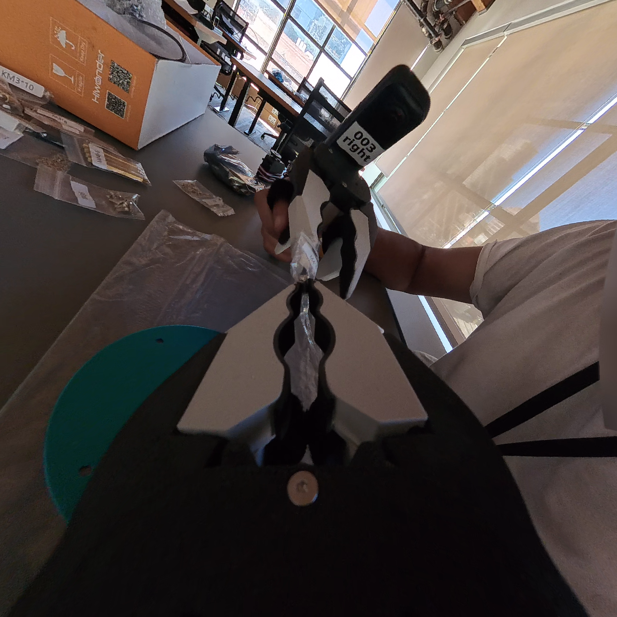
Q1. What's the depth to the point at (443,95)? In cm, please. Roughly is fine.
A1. 387 cm

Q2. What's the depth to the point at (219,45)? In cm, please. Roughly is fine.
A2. 310 cm

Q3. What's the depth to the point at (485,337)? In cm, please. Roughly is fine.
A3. 35 cm

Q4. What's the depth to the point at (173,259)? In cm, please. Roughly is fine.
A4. 21 cm

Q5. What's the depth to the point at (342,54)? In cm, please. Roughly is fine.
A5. 480 cm

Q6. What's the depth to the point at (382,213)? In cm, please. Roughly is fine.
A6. 396 cm

